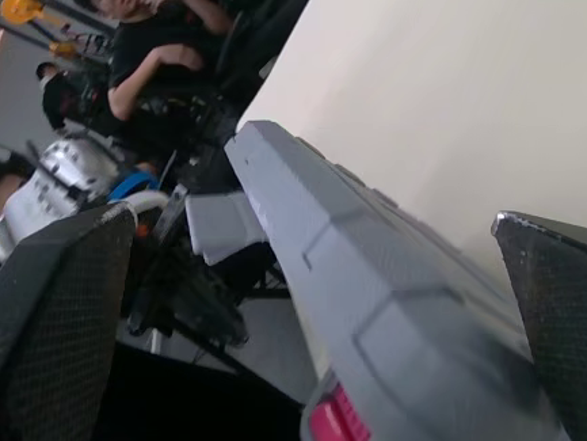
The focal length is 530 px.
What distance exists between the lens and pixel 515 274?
9.0cm

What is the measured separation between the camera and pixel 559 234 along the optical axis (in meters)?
0.081

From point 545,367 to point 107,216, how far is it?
0.239ft

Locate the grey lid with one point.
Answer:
(385,304)

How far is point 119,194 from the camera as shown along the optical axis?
0.361 meters

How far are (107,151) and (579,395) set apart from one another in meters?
0.360

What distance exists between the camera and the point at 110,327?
8.8cm

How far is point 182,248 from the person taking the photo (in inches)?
12.97

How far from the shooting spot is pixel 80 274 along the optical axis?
0.074m

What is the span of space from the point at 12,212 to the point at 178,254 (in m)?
0.172

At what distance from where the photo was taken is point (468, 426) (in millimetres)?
82

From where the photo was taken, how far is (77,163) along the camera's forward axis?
1.185ft

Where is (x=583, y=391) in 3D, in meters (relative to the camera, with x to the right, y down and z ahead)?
(0.040, 0.023, 0.076)

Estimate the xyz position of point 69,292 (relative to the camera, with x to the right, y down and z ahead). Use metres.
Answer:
(-0.030, 0.009, 0.070)
